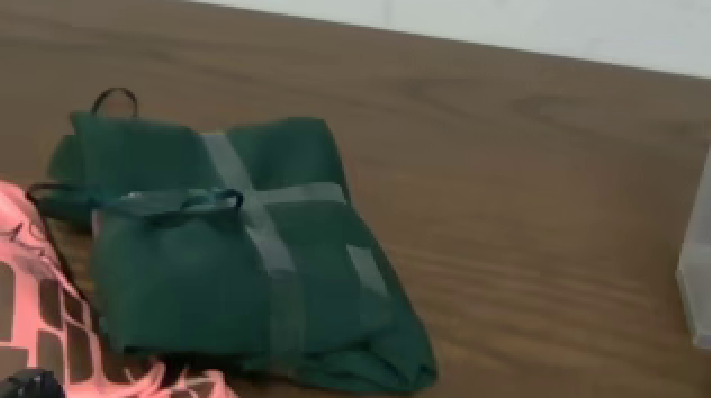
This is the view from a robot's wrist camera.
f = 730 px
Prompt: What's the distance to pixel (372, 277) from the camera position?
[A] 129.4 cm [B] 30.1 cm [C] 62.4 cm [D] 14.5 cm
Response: B

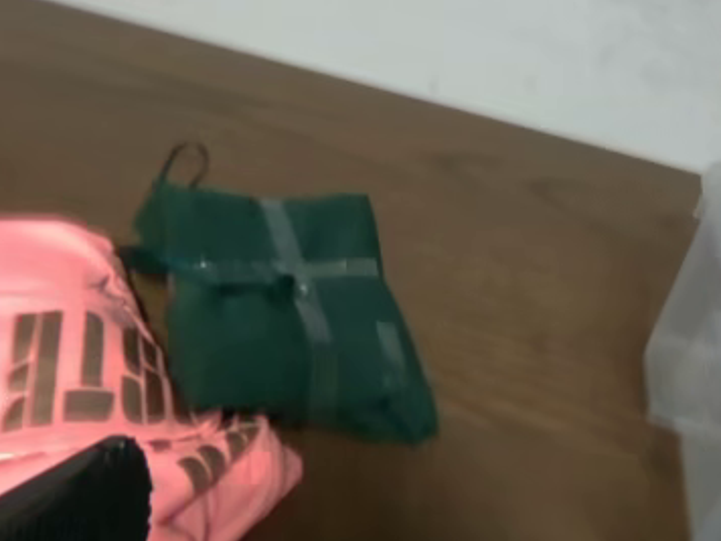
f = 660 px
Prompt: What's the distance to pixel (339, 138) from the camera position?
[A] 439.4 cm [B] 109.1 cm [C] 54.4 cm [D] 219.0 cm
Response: C

